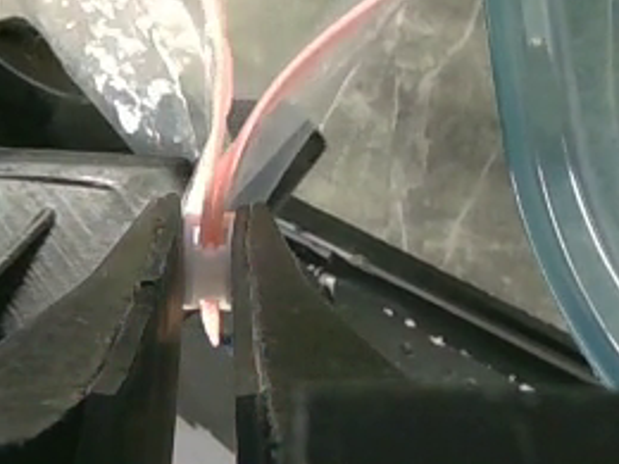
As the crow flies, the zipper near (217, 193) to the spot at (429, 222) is 19.0 centimeters.
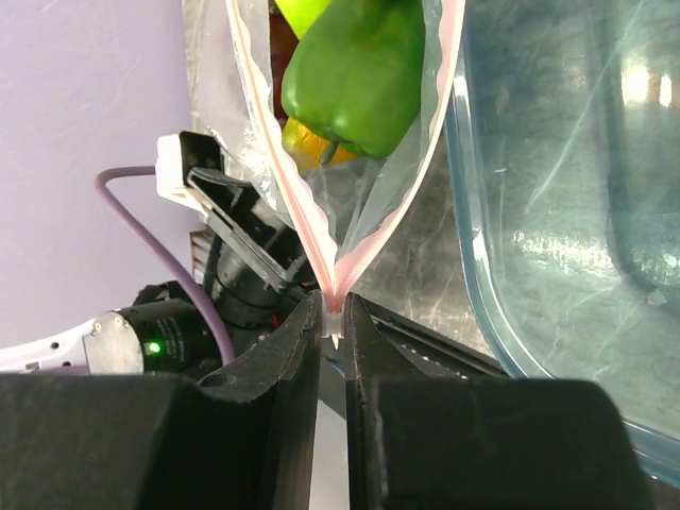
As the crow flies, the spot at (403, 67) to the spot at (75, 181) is 61.7 centimeters.
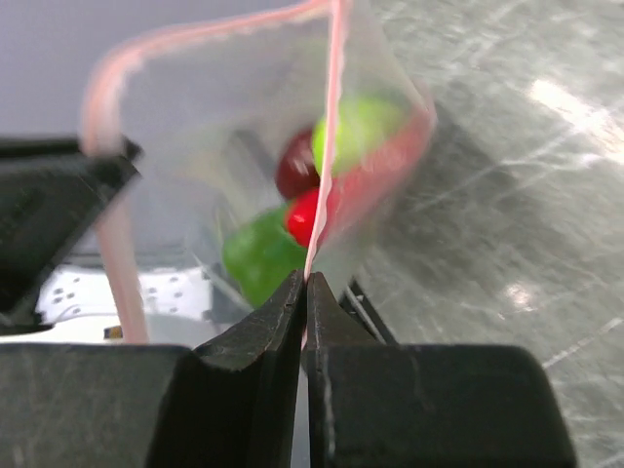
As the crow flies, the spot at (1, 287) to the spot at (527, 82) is 41.5 centimeters.
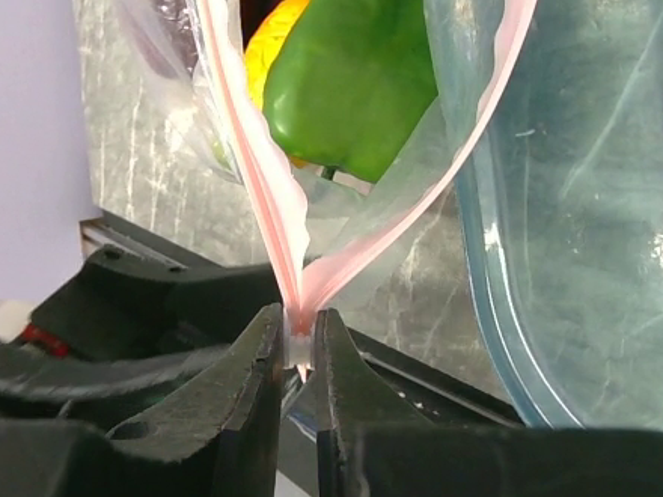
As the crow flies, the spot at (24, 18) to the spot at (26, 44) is 2.7 centimeters.
